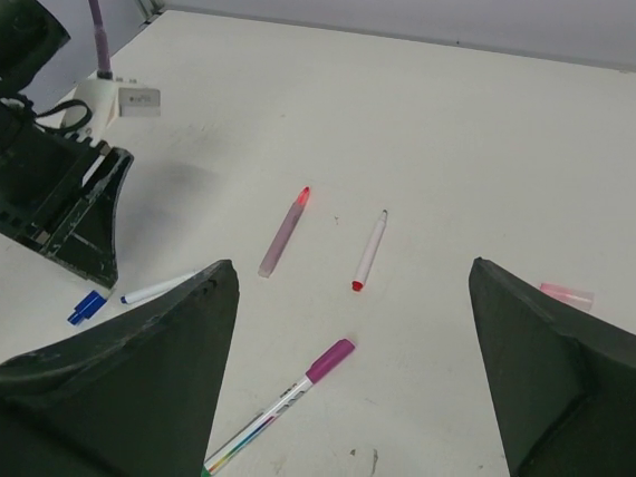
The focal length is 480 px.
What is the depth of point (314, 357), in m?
0.38
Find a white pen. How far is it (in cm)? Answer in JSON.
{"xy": [363, 271], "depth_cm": 41.6}
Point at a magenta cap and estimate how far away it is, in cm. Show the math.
Location: (343, 348)
Edge pixels: (309, 379), (349, 342)
Apparent span = √((349 − 309)² + (379 − 342)²) = 54 px
True span ≈ 4.1 cm
Depth = focal length × true span ÷ apparent span = 480 × 4.1 ÷ 54 = 36.4 cm
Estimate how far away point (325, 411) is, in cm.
35.1
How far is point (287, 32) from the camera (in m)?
0.69
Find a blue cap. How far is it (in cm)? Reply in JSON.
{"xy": [93, 301], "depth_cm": 43.9}
